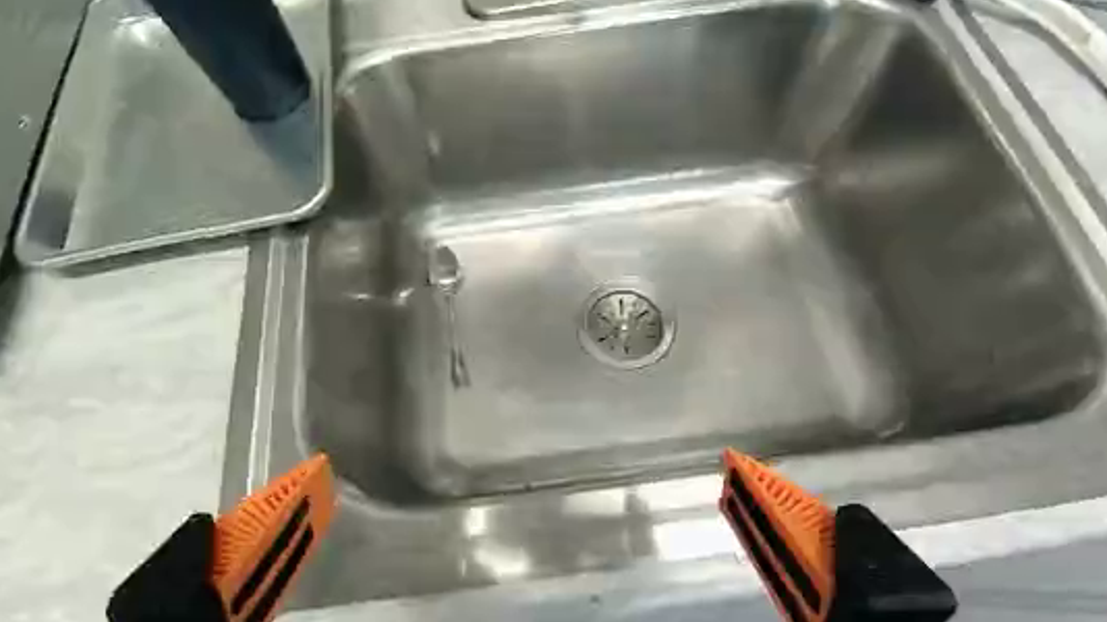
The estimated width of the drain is 95mm.
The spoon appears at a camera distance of 542mm.
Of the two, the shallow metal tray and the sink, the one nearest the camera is the shallow metal tray.
